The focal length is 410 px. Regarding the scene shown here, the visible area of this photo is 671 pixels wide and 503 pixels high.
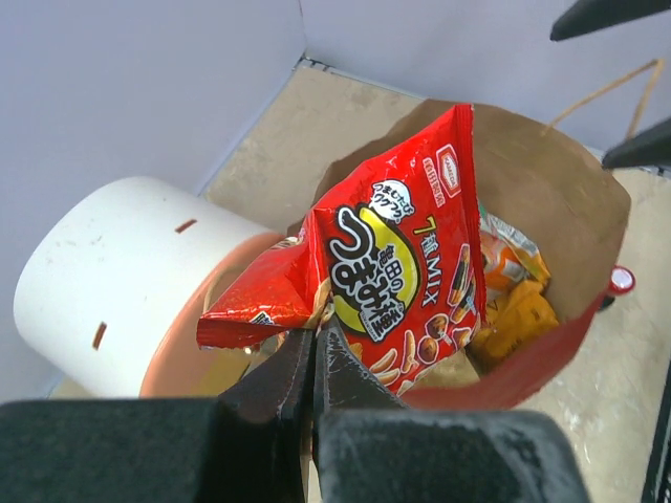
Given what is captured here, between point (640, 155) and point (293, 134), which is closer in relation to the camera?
point (640, 155)

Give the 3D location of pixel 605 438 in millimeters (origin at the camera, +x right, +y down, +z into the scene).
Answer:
(313, 217, 476)

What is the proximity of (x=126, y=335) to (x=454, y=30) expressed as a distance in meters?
0.636

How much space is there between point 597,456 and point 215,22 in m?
0.756

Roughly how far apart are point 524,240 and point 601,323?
0.629 feet

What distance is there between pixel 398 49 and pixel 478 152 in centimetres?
39.0

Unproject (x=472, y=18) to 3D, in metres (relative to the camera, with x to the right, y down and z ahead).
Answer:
(0.200, -0.360, 0.614)

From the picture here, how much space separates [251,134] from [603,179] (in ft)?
1.826

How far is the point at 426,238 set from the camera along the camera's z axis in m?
0.160

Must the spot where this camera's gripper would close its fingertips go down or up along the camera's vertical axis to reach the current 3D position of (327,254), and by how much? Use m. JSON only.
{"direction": "up", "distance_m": 0.025}

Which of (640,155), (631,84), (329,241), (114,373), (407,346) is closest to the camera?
(329,241)

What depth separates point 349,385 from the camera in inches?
3.28

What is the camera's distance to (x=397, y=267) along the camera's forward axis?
155 millimetres

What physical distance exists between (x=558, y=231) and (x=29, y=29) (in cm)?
56.0

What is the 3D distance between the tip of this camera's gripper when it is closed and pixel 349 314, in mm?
12

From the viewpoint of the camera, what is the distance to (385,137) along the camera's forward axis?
0.372 metres

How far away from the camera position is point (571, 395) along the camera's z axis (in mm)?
499

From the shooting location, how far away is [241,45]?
0.650 metres

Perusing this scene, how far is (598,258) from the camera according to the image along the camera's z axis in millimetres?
360

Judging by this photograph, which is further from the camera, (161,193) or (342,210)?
(161,193)

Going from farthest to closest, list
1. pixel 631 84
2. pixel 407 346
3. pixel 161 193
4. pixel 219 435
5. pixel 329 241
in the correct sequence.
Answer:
pixel 631 84, pixel 161 193, pixel 407 346, pixel 329 241, pixel 219 435

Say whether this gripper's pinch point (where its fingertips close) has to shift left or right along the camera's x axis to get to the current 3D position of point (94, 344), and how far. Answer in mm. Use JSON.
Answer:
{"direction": "left", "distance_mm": 192}

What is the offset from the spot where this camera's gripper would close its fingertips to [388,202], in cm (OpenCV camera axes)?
(2.5, -4.4, 0.0)

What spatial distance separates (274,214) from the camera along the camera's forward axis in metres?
0.650

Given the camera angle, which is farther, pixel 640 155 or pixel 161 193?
pixel 161 193

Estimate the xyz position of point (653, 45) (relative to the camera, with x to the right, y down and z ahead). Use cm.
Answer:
(41.2, -27.6, 53.2)

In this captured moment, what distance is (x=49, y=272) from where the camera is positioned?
352 millimetres
